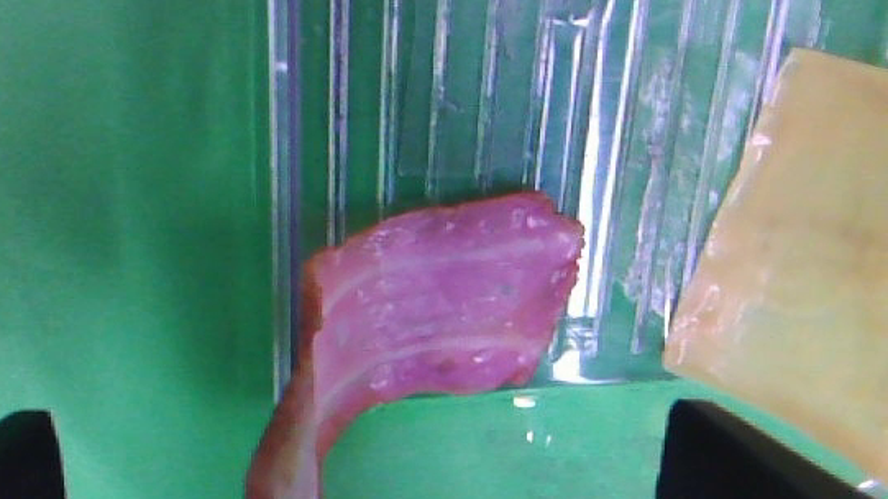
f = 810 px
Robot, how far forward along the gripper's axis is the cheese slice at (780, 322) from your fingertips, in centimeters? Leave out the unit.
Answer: 6.5
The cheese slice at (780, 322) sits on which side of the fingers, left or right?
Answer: right
